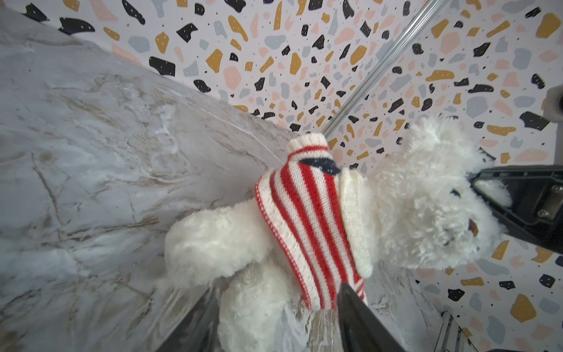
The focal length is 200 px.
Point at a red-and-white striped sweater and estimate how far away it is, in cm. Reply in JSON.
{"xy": [307, 222], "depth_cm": 17.1}
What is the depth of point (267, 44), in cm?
55.3
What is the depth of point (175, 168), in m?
0.312
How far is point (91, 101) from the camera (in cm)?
29.5
